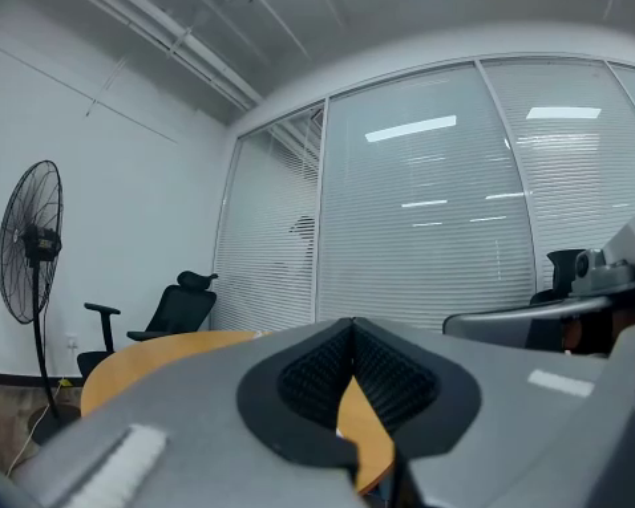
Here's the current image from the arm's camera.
Q1. Range to the spot at pixel <454, 255>? [cm] Reply in plain English.
A1. From the lens, the spot at pixel <454, 255> is about 78.2cm away.

Q2. Need depth of the spot at pixel <486, 189> from the camera. [cm] Reply in plain English.
A2. The spot at pixel <486, 189> is at a depth of 70.1cm.

Q3. How far away does the spot at pixel <400, 166> sit from the point where this was shot? [cm] Reply in plain English.
A3. From the lens, the spot at pixel <400, 166> is about 95.0cm away.

Q4. Which lies at a shorter distance from the camera: the spot at pixel <396, 246> or the spot at pixel <170, 283>? Reply in plain English.
A4. Weighing the spot at pixel <396, 246> against the spot at pixel <170, 283> for camera distance, the nearer is the spot at pixel <396, 246>.

Q5. Need depth of the spot at pixel <340, 63> from the camera. [cm] Reply in plain English.
A5. The estimated depth of the spot at pixel <340, 63> from the camera is 125.4cm.

